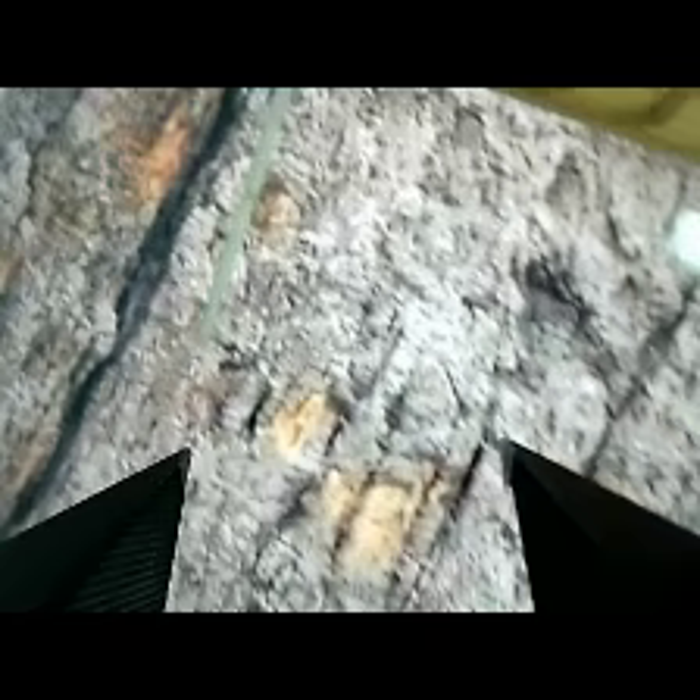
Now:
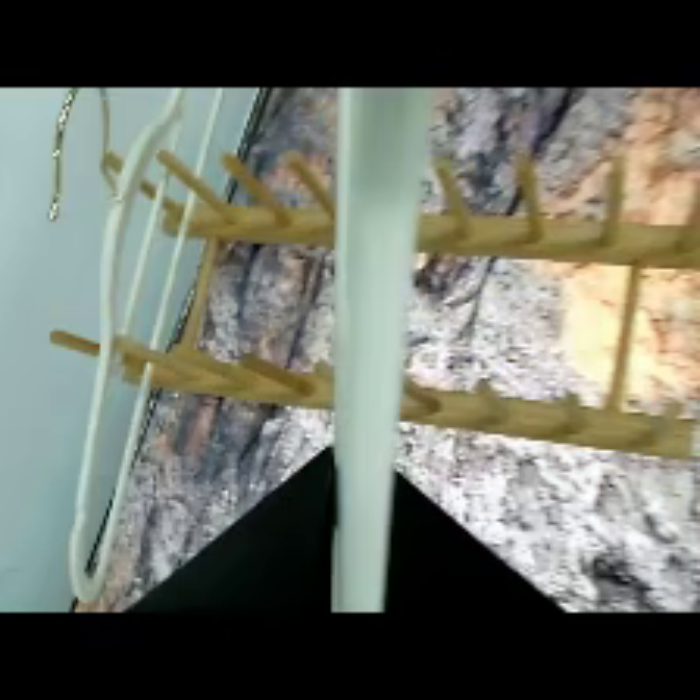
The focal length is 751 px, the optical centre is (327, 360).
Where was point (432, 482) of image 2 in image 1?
[400, 136]
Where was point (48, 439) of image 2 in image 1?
out of view
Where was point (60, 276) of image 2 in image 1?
out of view
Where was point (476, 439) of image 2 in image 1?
[467, 93]
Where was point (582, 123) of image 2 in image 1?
out of view
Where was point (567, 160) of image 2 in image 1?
out of view
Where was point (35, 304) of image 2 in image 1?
out of view
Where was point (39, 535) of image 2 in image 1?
out of view
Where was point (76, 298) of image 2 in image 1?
out of view
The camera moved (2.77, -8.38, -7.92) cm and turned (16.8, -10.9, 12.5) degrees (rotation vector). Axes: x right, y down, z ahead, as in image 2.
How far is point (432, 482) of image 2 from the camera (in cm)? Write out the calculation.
Match in image 1: (400, 136)
Lens distortion: small
Without the rotation = (400, 136) rotated by (-16.8, 10.9, -12.5) degrees = (515, 332)
Disparity in y = 332 - 482 = -150 px
Pixels from centre = 332 - 360 = -28 px
Depth = (focal length · move down - pixels from centre · move ahead) / disparity = (751 · (-8.38) - (-28) · (-7.92)) / (-150) = (-6293.38 - 221.76) / (-150) = -6515.14 / (-150) = 43.4 cm
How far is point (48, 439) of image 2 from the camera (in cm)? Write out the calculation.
Match in image 1: out of view, so can't triangulate
Depth ≈ 54.9 cm
